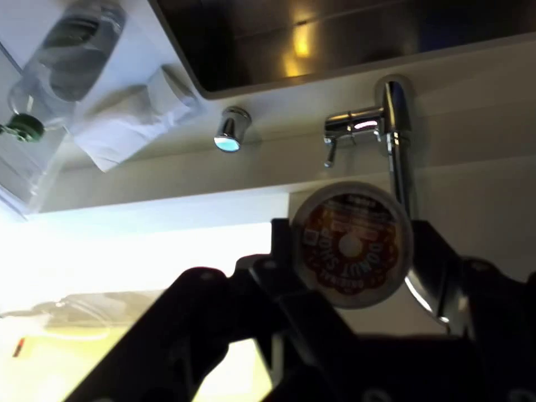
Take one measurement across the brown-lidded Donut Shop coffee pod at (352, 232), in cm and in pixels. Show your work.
Real span ≈ 4.9 cm
Edges: (350, 182), (355, 308)
Span in the image = sqrt((355 - 350)^2 + (308 - 182)^2) = 126 px
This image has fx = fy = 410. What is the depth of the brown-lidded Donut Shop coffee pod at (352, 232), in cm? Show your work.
Depth = focal length * real span / span in the image = 410 * 4.9 / 126 = 15.9 cm
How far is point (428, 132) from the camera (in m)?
0.616
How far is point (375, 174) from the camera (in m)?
0.589
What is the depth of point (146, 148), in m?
0.740
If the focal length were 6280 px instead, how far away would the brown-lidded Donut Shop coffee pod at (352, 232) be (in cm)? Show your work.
Depth = focal length * real span / span in the image = 6280 * 4.9 / 126 = 244.2 cm
